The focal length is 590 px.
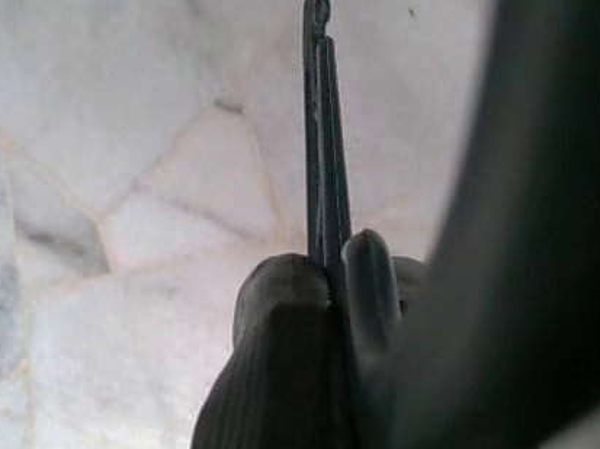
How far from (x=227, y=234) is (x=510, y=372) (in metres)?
0.593

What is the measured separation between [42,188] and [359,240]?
2.114 feet

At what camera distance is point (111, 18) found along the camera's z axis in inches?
26.78

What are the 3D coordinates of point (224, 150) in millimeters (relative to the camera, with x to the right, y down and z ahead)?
(-84, -82, 664)

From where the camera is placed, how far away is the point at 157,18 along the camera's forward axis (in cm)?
67.9

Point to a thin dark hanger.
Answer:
(321,112)

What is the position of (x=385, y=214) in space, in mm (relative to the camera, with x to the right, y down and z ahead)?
(94, -11, 652)

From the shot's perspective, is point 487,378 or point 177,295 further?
point 177,295

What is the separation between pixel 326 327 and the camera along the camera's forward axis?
85 millimetres

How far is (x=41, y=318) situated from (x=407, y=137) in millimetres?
455

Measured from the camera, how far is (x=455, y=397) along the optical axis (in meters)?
0.074

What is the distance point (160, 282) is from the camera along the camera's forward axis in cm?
65.8

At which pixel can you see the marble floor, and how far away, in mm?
[45, 112], 674 mm

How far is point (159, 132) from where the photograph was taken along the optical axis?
668 mm

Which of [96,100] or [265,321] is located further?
[96,100]

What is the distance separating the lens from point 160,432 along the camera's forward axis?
64.7cm

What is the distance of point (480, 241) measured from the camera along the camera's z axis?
0.283 feet

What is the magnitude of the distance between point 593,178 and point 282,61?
0.624 metres
